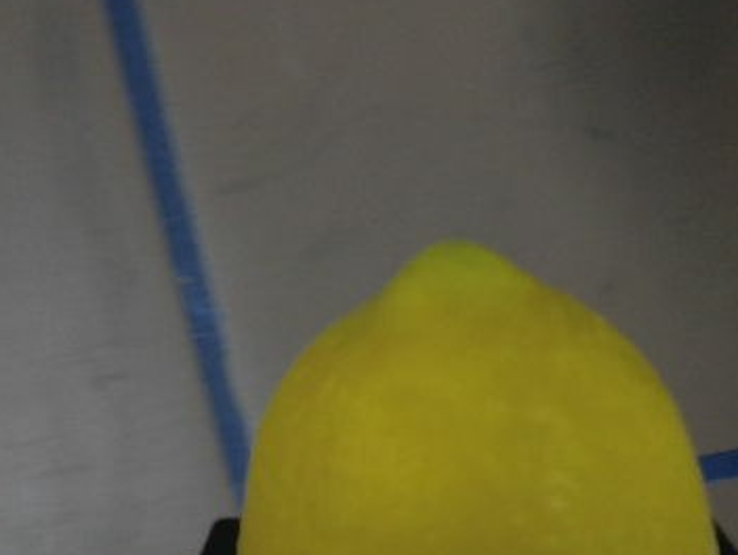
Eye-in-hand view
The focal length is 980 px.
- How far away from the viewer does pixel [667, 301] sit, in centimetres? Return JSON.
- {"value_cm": 30.6}
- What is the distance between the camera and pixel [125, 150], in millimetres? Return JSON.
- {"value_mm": 290}
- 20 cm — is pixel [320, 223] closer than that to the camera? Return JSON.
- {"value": false}
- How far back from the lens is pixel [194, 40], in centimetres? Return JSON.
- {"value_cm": 28.3}
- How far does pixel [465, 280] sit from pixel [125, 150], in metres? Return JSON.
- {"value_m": 0.176}
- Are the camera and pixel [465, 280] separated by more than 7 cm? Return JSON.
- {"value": true}
